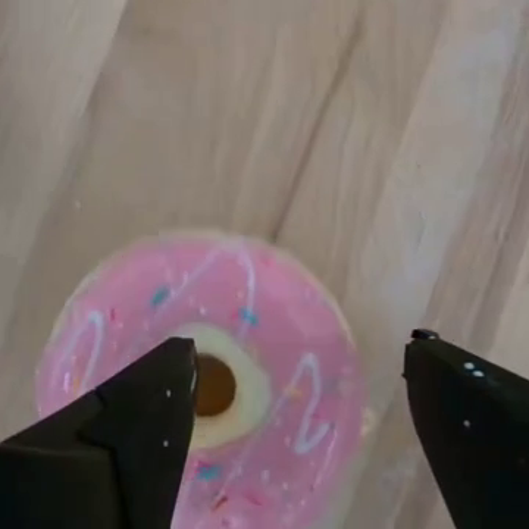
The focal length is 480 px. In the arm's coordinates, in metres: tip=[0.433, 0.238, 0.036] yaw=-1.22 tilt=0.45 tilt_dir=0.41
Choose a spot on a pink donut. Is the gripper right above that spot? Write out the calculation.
Pink donut: at (218, 281)
Spot straight below the gripper: (299, 344)
Offset right in the image ≈ -0.020 m
Offset up in the image ≈ 0.016 m
Image right, in the arm's axes = (cos(yaw), sin(yaw)) = (cos(-1.22), sin(-1.22)) = (0.344, -0.939)
Image up, in the arm's axes = (-sin(yaw), cos(yaw)) = (0.939, 0.344)
Move = offset right × image right + offset up × image up = -0.020 × (0.344, -0.939) + 0.016 × (0.939, 0.344) = (0.008, 0.024) m
Goal = tip + move = (0.433, 0.238) + (0.008, 0.024) = (0.441, 0.262) m
Length of the move = √(0.008² + 0.024²) = 0.025 m
Lined up (within 0.02 m)? 0.025 ≥ 0.02, so no
